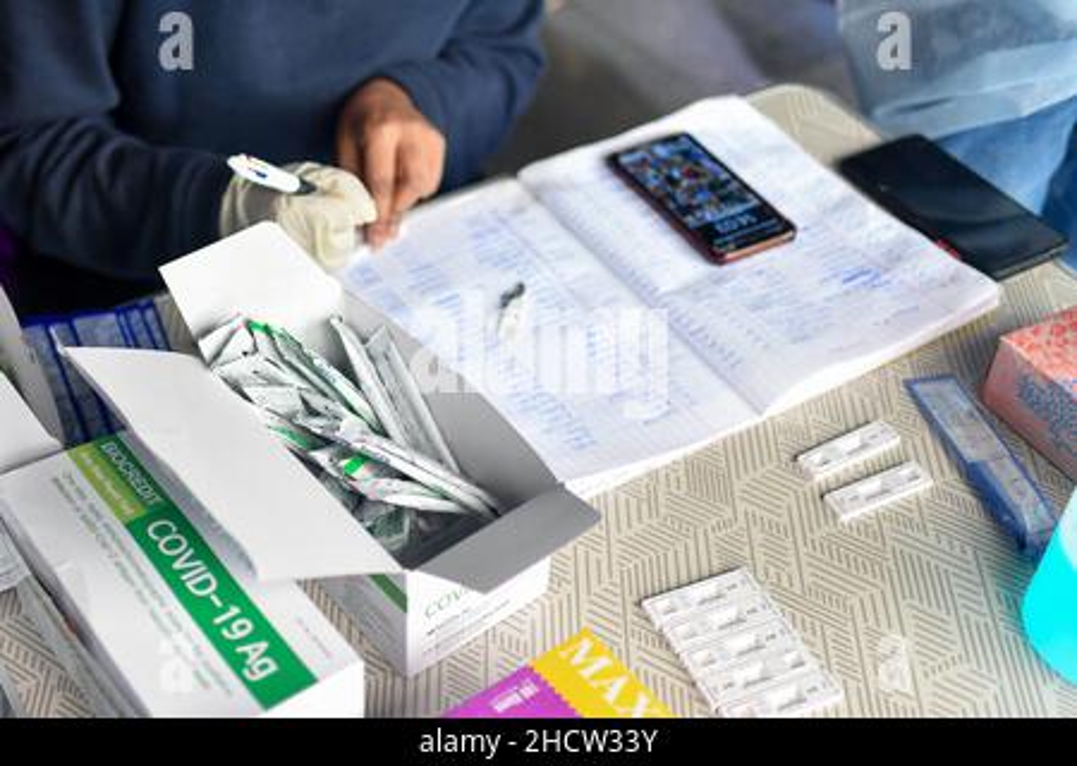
| the white cardboard box at (293,499) physical width | 4.9 inches. |
| the white cardboard box at (293,499) actual length | 8.6 inches. |
| the white cardboard box at (293,499) or the open notebook at (661,300) in front | The white cardboard box. |
| Distance (the open notebook at (661,300), the white cardboard box at (293,499)) | 12.0 inches. |
